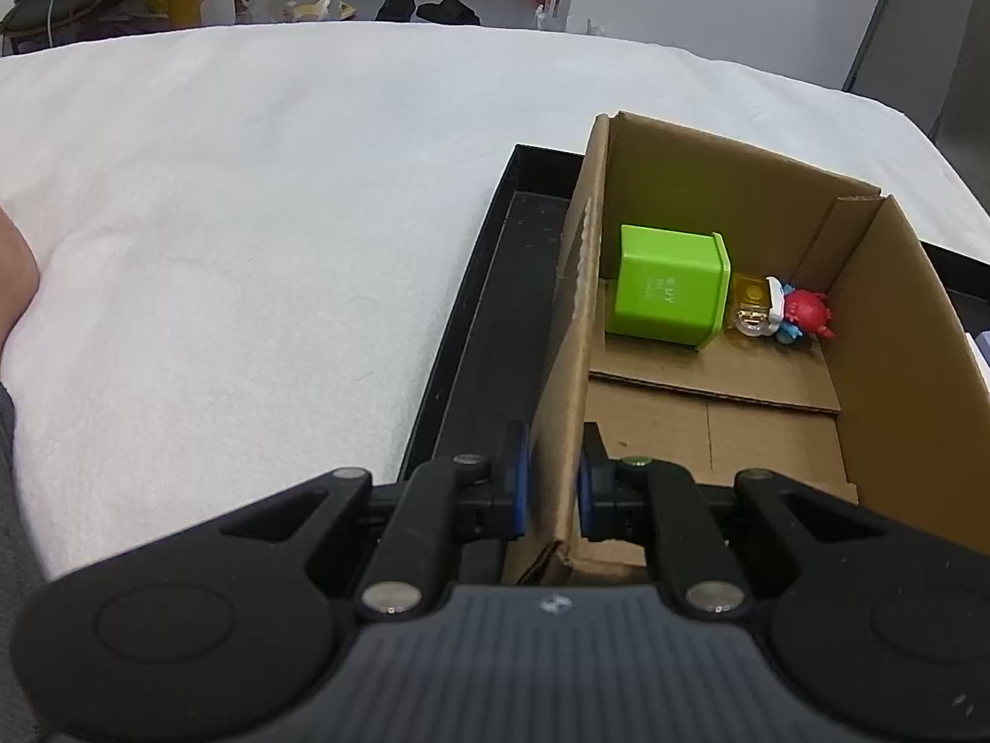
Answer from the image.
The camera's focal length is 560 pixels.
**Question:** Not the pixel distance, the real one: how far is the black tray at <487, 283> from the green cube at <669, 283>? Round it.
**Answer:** The distance is about 10 centimeters.

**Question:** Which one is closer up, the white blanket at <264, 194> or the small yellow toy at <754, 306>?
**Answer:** Going with the small yellow toy.

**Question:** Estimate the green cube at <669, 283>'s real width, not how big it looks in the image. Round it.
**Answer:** I'd estimate 5 centimeters.

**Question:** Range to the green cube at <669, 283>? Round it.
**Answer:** Depth: 23 centimeters.

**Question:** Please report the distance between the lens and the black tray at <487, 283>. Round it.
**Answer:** I'd say 29 centimeters.

